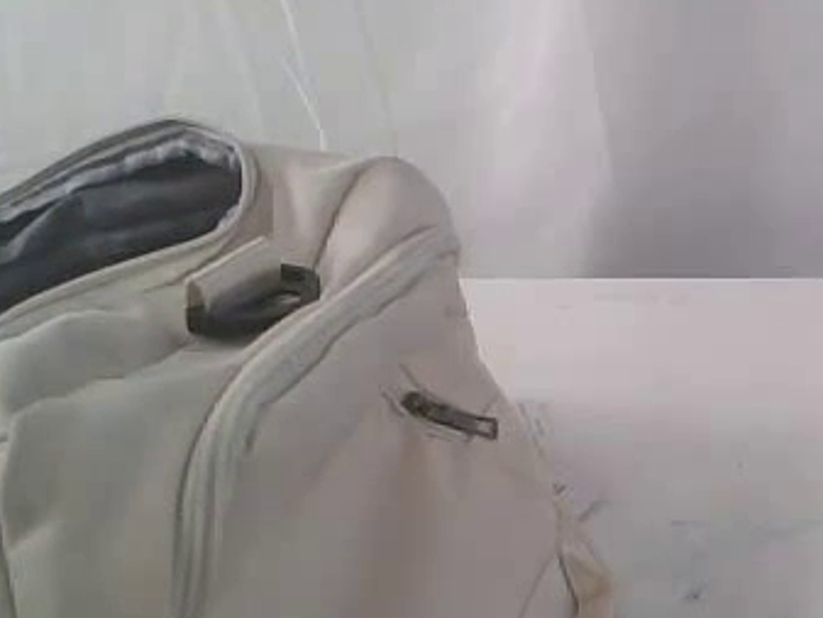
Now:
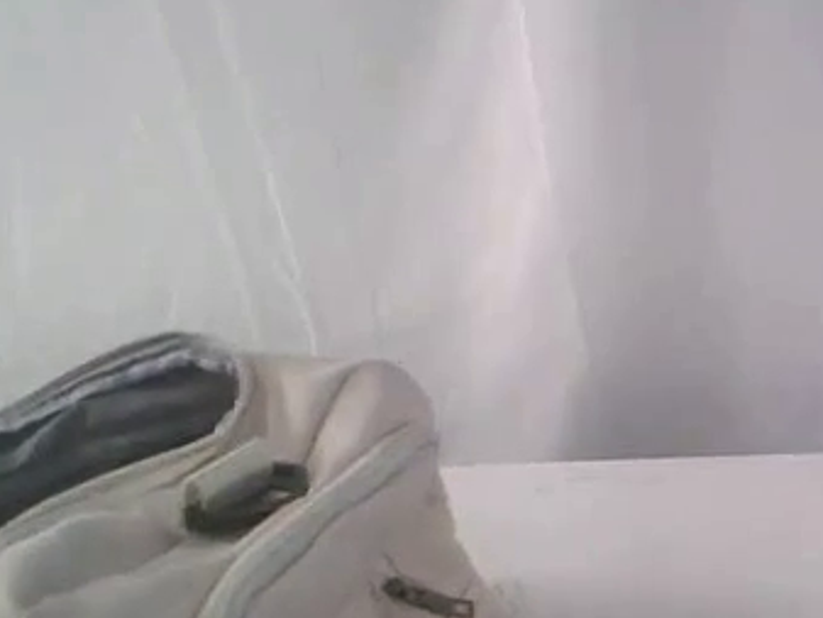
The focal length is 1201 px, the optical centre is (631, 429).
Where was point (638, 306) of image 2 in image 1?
[670, 114]
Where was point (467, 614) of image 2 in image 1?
[490, 432]
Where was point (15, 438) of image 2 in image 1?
[8, 230]
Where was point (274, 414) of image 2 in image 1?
[281, 212]
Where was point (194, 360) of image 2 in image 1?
[193, 150]
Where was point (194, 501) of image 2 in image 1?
[196, 303]
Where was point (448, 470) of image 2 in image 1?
[468, 281]
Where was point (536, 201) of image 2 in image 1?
out of view
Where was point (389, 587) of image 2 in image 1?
[408, 402]
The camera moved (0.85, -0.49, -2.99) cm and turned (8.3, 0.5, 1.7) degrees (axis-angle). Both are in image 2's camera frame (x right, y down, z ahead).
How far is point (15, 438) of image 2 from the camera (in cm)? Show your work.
Same point in image 1: (8, 230)
Lens distortion: small
Without the rotation = (8, 230) rotated by (-8.3, -0.5, -1.7) degrees = (-1, 424)
Parallax in x = -1 − 15 = -16 px
Pixels from centre = -1 − 631 = -632 px
Depth = (focal length × move right − pixels from centre × move ahead) ÷ parallax = (1201 × 0.85 − (-632) × (-2.99)) ÷ (-16) = (1020.85 − 1889.68) ÷ (-16) = -868.83 ÷ (-16) = 54.3 cm
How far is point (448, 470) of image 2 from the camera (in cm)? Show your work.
Same point in image 1: (468, 281)
Lens distortion: small
Without the rotation = (468, 281) rotated by (-8.3, -0.5, -1.7) degrees = (457, 461)
Parallax in x = 457 − 448 = 9 px, too small to triangulate
Depth ≈ 90.5 cm
